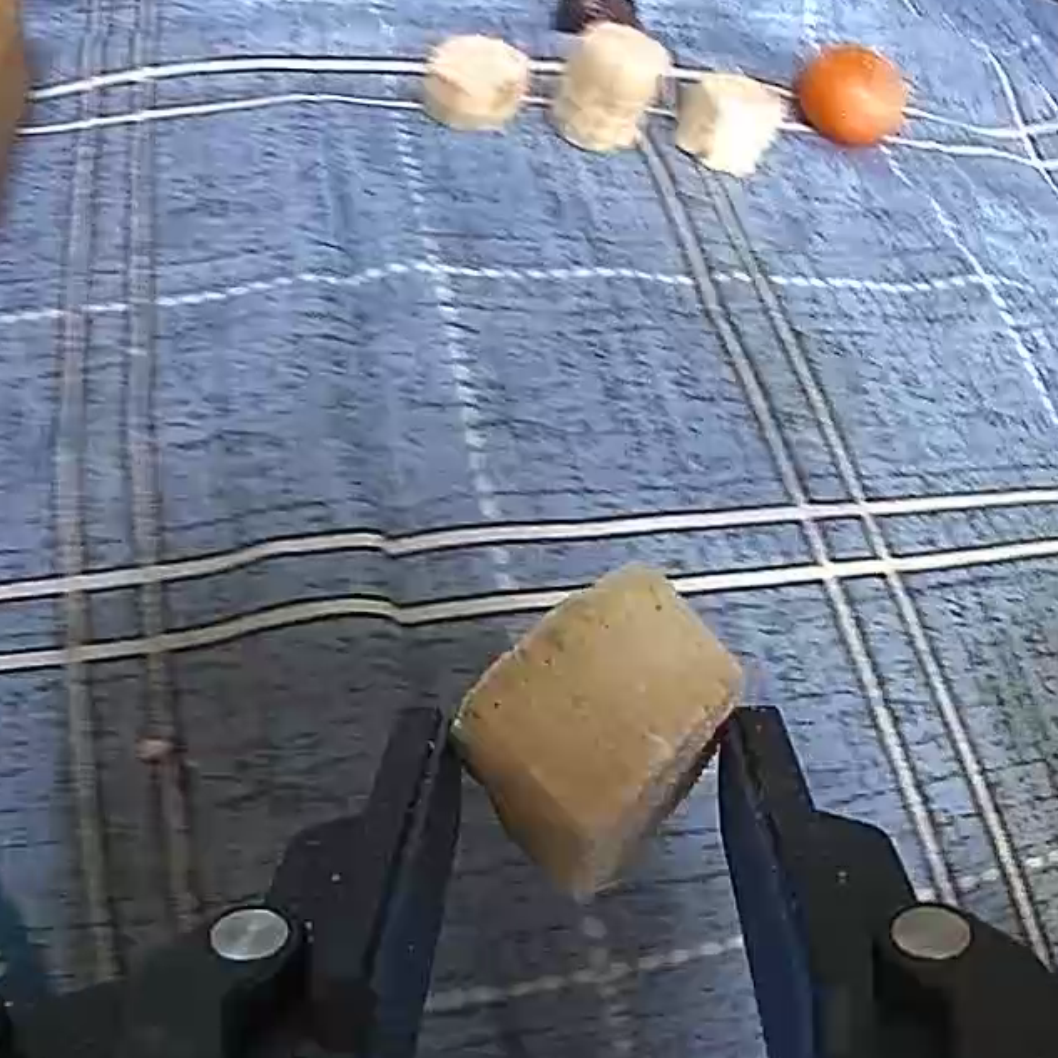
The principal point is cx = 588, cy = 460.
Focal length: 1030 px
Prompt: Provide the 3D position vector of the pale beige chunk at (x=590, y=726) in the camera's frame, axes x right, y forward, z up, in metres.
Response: (0.000, 0.106, -0.027)

